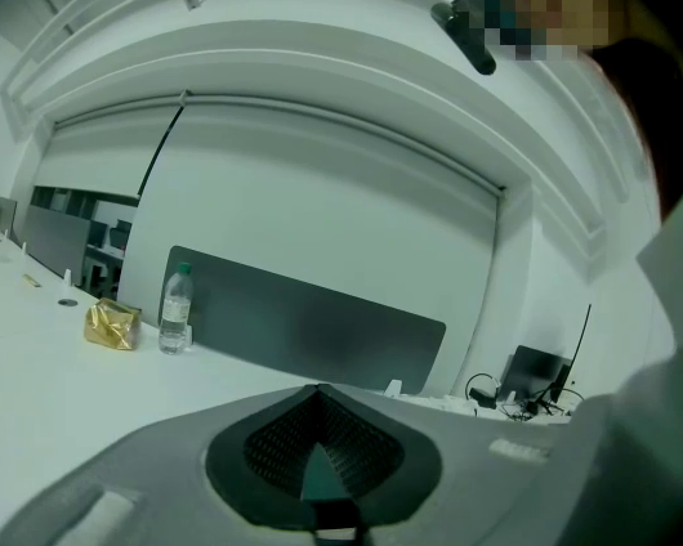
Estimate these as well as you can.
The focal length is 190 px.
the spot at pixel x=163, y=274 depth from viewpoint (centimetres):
63
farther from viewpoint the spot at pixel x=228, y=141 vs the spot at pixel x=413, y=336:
spot at pixel x=228, y=141
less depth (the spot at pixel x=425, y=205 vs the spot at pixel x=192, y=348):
spot at pixel x=192, y=348
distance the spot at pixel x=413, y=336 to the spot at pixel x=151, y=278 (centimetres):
105
